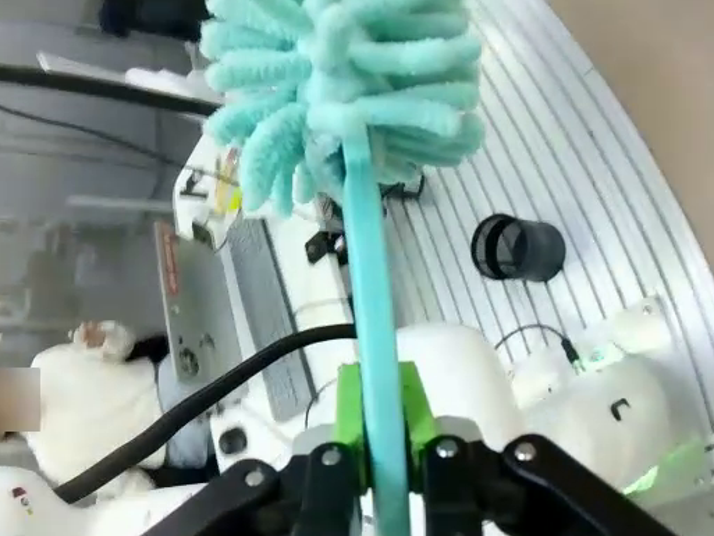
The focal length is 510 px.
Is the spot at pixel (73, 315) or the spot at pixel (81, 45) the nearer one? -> spot at pixel (73, 315)
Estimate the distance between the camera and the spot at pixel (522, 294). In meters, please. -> 0.638
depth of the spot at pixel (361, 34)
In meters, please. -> 0.118
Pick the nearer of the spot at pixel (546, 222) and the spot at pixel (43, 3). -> spot at pixel (546, 222)
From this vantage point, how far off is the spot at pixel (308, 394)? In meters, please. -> 0.828
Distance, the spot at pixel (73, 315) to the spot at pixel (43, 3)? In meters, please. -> 2.793
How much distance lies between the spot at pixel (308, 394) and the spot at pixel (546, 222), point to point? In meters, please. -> 0.470
